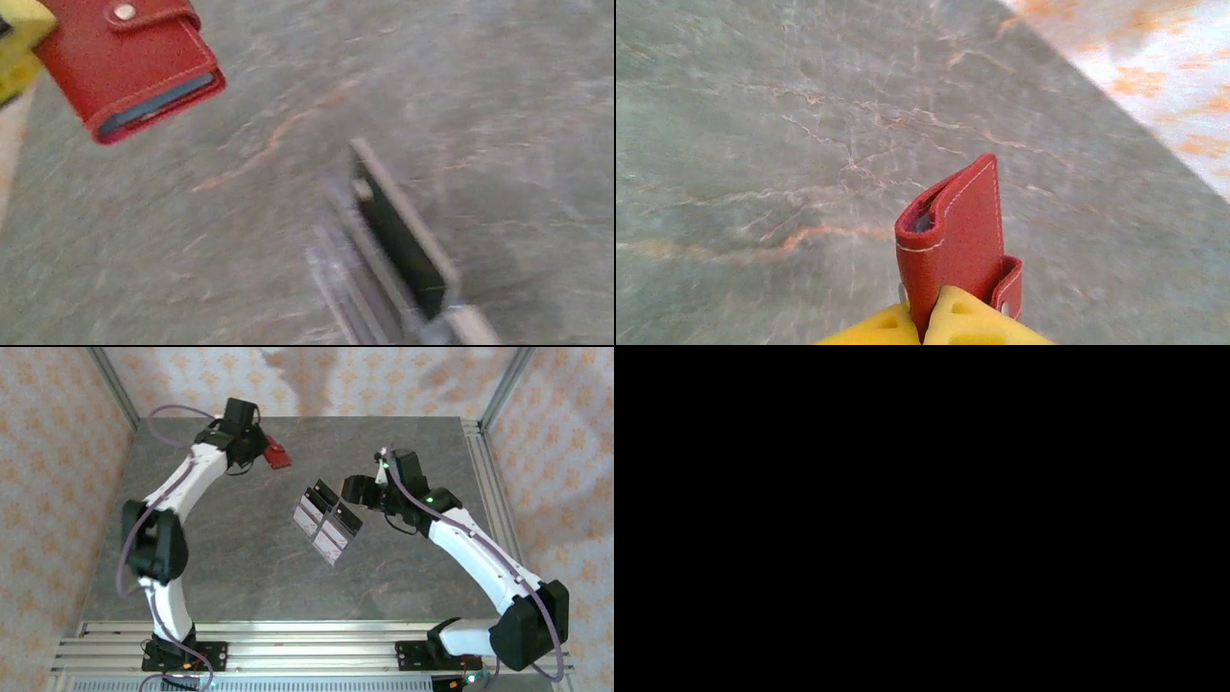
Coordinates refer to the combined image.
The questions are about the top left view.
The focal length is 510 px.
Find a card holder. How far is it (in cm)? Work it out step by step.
Location: (131, 41)
Edge pixels: (49, 71), (190, 4)
Apparent size = sqrt((190 - 49)^2 + (71 - 4)^2) = 156 px
Actual size ≈ 7.9 cm
Depth = focal length * actual size / apparent size = 510 * 7.9 / 156 = 25.8 cm
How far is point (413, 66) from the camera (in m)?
0.36
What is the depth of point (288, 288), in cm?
38.0
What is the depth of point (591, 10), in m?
0.31
